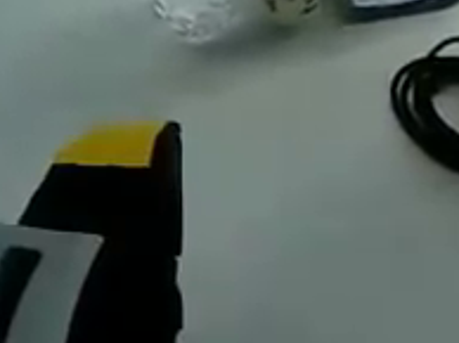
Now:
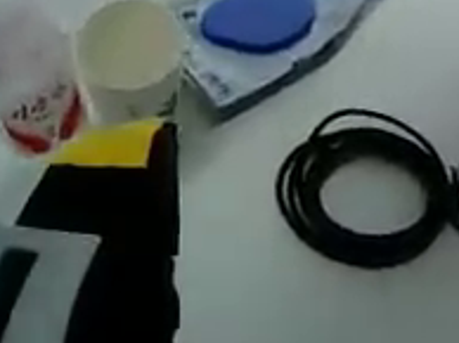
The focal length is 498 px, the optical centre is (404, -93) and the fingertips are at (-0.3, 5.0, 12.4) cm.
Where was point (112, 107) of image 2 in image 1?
out of view
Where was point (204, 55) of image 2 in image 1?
out of view
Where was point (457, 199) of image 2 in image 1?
out of view
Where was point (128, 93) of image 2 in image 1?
out of view
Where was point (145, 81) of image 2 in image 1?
out of view
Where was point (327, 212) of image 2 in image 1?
[437, 113]
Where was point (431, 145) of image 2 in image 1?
out of view
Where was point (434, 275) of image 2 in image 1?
out of view
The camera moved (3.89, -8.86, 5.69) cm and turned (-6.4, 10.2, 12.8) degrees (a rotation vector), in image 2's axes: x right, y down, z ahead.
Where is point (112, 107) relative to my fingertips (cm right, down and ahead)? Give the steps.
Match in image 1: out of view, so can't triangulate
Depth by eye: about 22.3 cm
Right of the camera: about -16.0 cm
Down from the camera: about 11.0 cm
From the fingertips = (right, down, depth) - fingertips = (-16.0, 11.0, 22.3) - (-0.3, 5.0, 12.4) = (-15.7, 6.0, 9.9) cm
Would the fingertips close on that exact spot? no
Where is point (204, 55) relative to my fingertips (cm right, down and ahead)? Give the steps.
Match in image 1: out of view, so can't triangulate
Depth by eye: about 33.9 cm
Right of the camera: about -14.9 cm
Down from the camera: about 11.0 cm
From the fingertips = (right, down, depth) - fingertips = (-14.9, 11.0, 33.9) - (-0.3, 5.0, 12.4) = (-14.6, 6.0, 21.5) cm
Would the fingertips close on that exact spot? no
